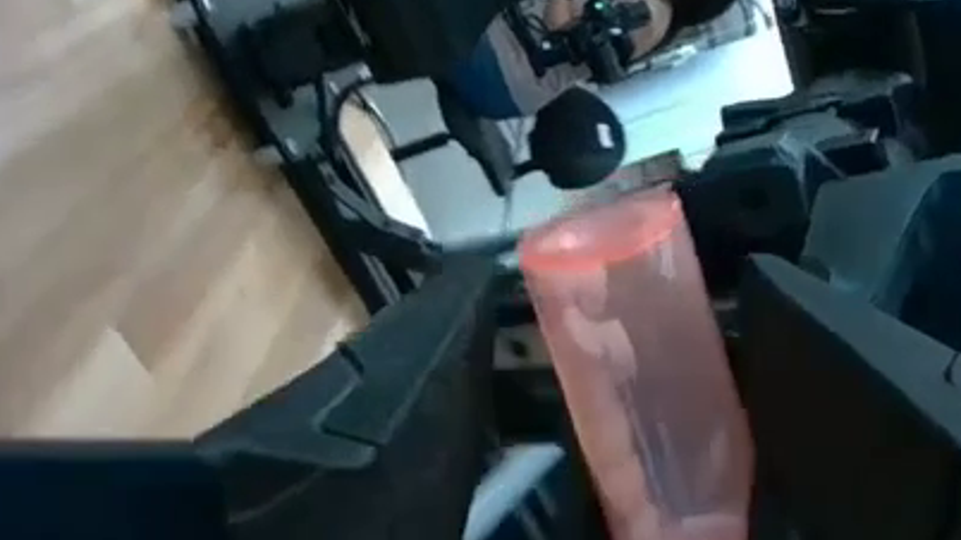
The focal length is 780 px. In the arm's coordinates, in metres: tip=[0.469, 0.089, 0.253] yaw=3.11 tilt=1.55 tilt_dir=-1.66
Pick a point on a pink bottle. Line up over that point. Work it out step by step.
Pink bottle: at (615, 378)
Spot straight below the gripper: left of the picture
Offset right in the picture ~ 0.003 m
Offset up in the picture ~ -0.013 m
Picture right, in the arm's axes = (cos(yaw), sin(yaw)) = (cos(3.11), sin(3.11)) = (-1.000, 0.032)
Picture up, in the arm's axes = (-sin(yaw), cos(yaw)) = (-0.032, -1.000)
Move = offset right * picture right + offset up * picture up = 0.003 * (-1.000, 0.032) + (-0.013) * (-0.032, -1.000) = (-0.003, 0.013) m
Goal = tip + move = (0.469, 0.089) + (-0.003, 0.013) = (0.466, 0.102) m
Distance to move = sqrt((-0.003)**2 + 0.013**2) = 0.013 m
Already lined up (within 0.02 m)? 0.013 < 0.02, so yes
